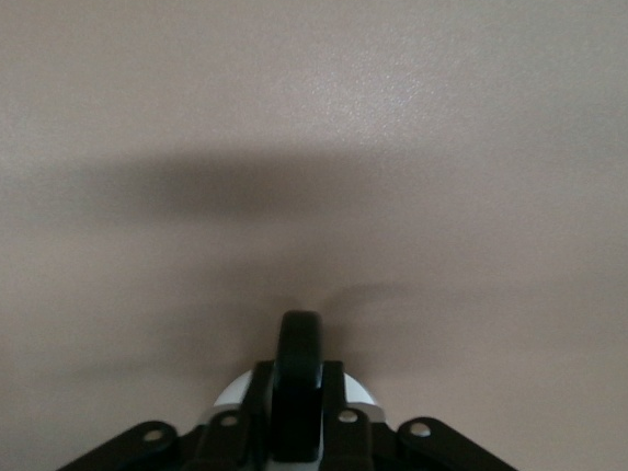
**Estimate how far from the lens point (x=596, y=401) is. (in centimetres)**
20.2 centimetres

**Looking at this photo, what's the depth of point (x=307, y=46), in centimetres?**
16.8 centimetres

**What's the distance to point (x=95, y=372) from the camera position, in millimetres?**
199 millimetres

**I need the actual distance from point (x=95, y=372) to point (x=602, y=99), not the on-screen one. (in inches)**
10.0 inches

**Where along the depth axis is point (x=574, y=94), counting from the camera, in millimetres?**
171 millimetres

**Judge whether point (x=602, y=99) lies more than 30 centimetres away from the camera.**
no

